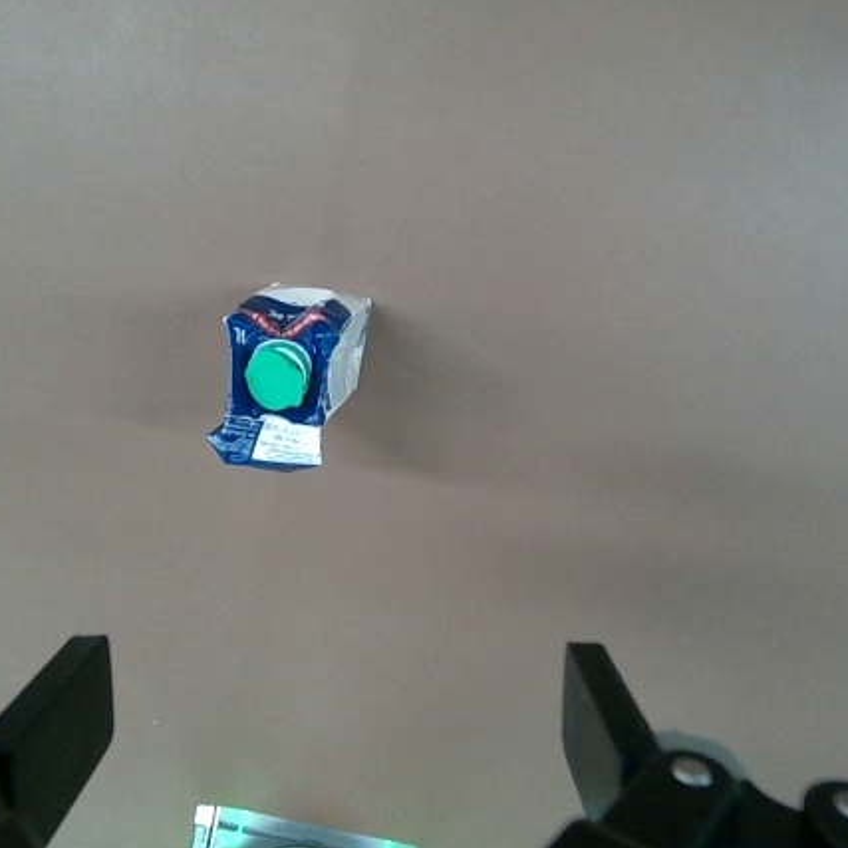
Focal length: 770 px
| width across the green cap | 0.034 m |
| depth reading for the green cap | 0.381 m |
